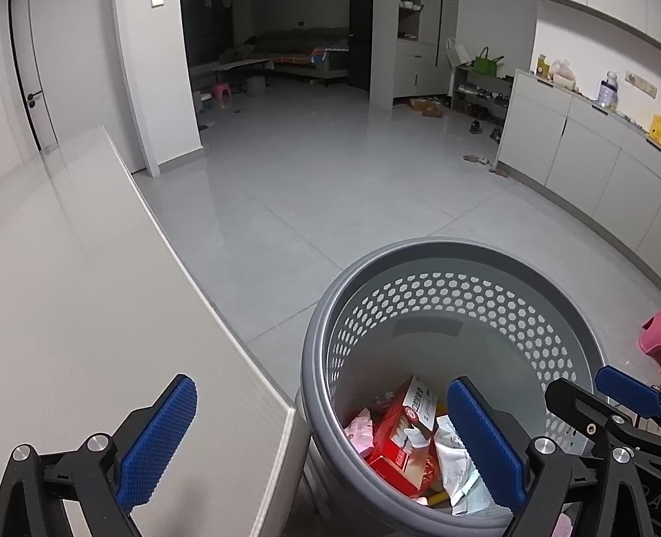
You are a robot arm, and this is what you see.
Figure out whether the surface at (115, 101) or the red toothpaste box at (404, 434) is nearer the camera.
The red toothpaste box at (404, 434) is nearer the lens.

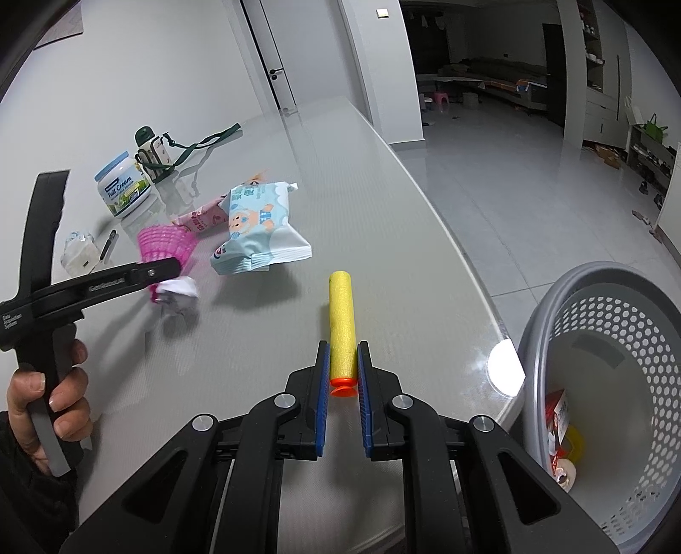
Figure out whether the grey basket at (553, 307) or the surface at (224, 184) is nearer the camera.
The grey basket at (553, 307) is nearer the lens.

